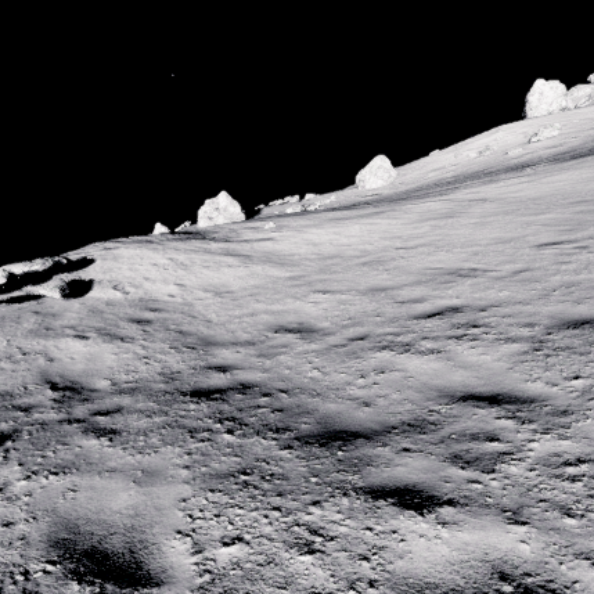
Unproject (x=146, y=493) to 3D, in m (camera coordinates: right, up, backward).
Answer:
(-1.40, -1.82, -3.85)

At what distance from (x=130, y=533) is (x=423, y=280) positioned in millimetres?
8419

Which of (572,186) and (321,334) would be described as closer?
(321,334)

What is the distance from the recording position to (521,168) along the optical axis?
85.6 feet

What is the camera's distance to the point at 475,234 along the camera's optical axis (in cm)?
1328

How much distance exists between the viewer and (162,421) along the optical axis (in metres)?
5.32

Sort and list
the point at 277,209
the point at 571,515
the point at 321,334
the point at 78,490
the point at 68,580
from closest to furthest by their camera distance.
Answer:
the point at 68,580 < the point at 571,515 < the point at 78,490 < the point at 321,334 < the point at 277,209

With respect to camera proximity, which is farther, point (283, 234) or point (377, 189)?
point (377, 189)

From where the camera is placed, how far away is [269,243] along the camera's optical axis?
17120mm

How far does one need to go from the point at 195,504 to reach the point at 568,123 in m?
40.6

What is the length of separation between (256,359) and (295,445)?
121 inches

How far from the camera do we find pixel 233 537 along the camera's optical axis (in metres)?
3.29

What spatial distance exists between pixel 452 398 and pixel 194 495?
10.2ft

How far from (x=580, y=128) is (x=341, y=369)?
35147 mm

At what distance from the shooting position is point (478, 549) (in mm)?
3055

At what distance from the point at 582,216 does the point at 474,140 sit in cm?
3009

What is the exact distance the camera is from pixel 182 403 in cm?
584

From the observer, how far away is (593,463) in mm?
3837

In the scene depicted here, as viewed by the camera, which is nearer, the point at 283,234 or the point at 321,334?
the point at 321,334

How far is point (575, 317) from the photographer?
6797 mm

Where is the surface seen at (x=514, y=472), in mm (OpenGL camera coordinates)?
(1855, -1528, -3872)

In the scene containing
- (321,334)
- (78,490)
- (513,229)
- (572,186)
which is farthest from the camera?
(572,186)

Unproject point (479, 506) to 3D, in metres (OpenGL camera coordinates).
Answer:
(1.42, -1.65, -3.48)
